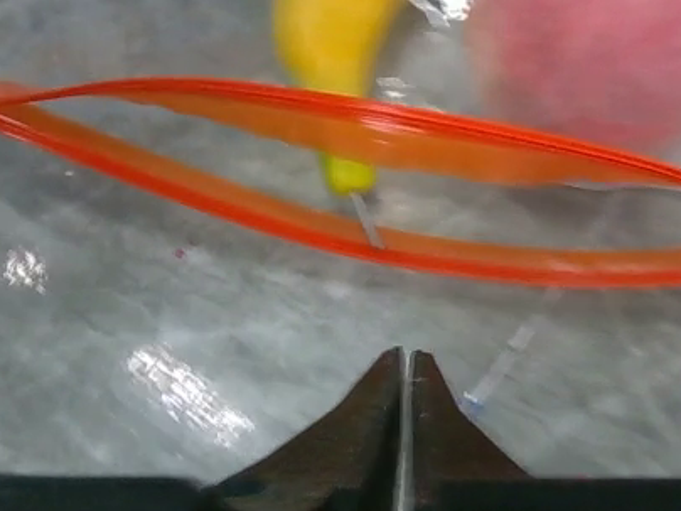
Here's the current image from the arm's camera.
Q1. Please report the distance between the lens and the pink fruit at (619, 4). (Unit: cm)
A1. 20.4 centimeters

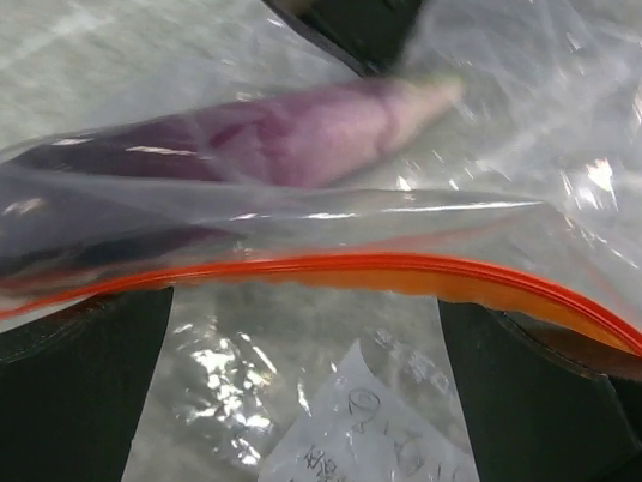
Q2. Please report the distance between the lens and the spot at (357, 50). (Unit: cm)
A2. 14.9 centimeters

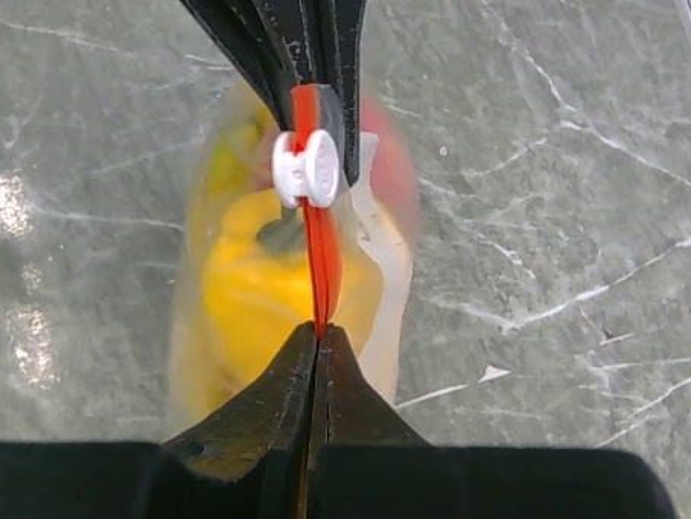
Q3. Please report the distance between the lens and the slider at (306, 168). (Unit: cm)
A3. 11.9 centimeters

